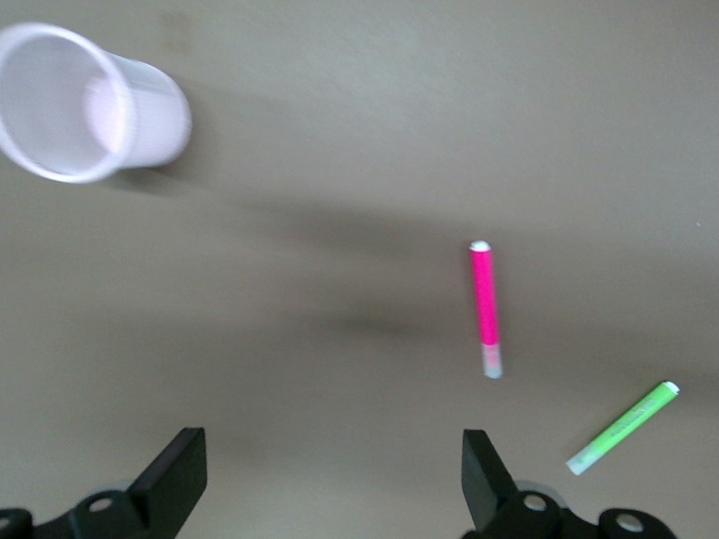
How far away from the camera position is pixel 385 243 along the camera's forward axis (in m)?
0.38

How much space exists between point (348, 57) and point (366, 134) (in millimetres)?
59

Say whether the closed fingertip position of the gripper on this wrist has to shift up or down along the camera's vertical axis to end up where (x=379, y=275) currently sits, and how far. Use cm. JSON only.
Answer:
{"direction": "up", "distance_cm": 6.1}

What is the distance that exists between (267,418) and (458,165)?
0.30m

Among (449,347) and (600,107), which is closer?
(600,107)

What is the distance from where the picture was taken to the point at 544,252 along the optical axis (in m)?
0.38

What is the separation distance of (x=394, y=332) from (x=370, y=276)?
2.36 inches

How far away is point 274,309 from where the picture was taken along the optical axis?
0.40m

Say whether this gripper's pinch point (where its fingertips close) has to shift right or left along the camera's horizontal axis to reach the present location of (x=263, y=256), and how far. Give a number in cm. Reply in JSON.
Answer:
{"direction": "left", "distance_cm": 7.9}

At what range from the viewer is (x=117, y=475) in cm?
46.2

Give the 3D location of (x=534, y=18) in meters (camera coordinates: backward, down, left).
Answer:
(-0.330, -0.196, -0.131)

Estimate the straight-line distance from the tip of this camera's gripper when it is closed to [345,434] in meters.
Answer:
0.30

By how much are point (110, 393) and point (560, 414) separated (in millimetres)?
451

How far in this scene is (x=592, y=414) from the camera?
1.417ft

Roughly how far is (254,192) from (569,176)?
26.7cm

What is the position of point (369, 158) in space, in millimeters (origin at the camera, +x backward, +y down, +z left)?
(-363, -96, -5)

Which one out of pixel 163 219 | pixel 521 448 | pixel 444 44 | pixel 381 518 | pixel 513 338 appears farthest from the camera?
pixel 381 518

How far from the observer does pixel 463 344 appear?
1.351 ft

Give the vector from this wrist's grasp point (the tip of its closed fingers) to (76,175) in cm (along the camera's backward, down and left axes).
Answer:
(-11.1, -12.5, 17.2)

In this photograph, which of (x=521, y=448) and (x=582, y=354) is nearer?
(x=582, y=354)

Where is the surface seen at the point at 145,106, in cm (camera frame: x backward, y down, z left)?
(-28.7, -11.2, 14.4)

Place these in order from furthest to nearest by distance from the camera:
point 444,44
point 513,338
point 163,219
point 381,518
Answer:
point 381,518, point 513,338, point 163,219, point 444,44

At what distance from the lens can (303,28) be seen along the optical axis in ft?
1.10

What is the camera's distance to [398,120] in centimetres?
35.4

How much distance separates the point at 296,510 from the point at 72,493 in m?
0.24

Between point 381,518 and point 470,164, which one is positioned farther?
point 381,518

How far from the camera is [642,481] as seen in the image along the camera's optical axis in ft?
1.49
